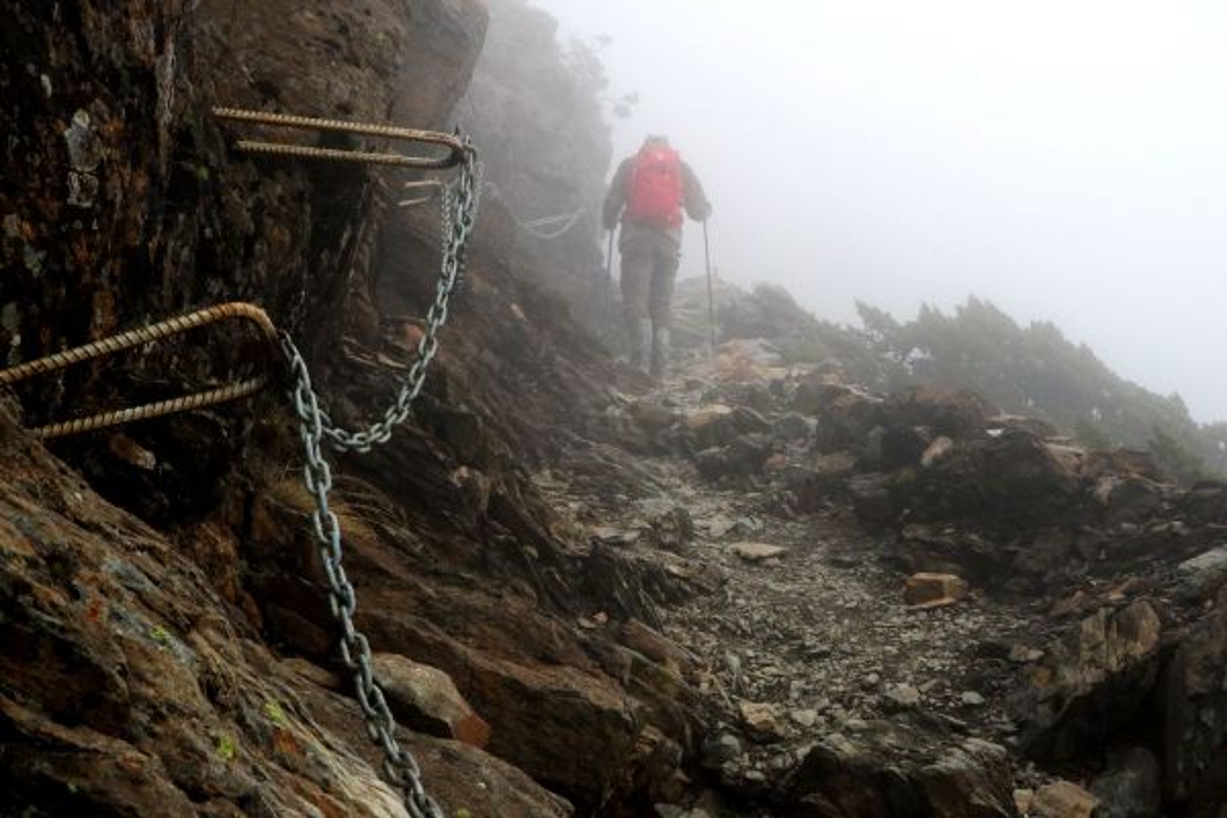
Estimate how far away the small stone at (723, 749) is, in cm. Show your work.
Opposite edges: (702, 749), (743, 749)
True span ≈ 27.6 cm
Apparent span = 743 − 702 = 41 px
Focal length ≈ 890 px
Depth = focal length × true span / apparent span = 890 × 27.6 / 41 = 599.1 cm
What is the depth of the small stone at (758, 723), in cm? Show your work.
Opposite edges: (740, 720), (781, 720)
True span ≈ 28.9 cm
Apparent span = 781 − 740 = 41 px
Depth = focal length × true span / apparent span = 890 × 28.9 / 41 = 627.3 cm
